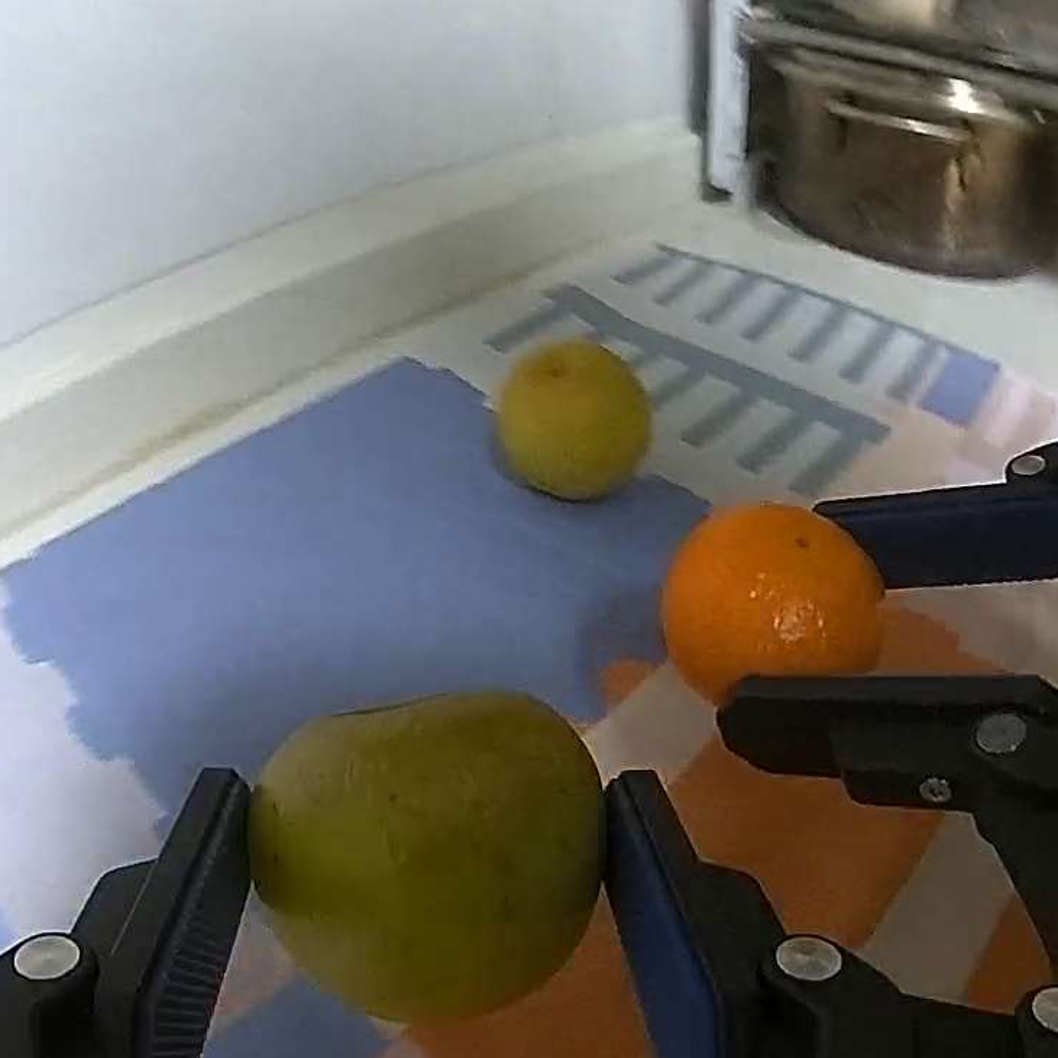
Prompt: If the green pear shifted slightly left in the frame, would the horizontal distance between the green pear and the orange @ 772,601 shrink?
Response: No

Prompt: Would pushing the green pear to the left, as seen from the camera, move it toward the orange @ 772,601?
Response: No

Prompt: Using clock directions with 12 straight ahead, is the steel pot @ 905,181 nearer 9 o'clock or 3 o'clock for someone in front of the camera facing it?
Response: 9 o'clock

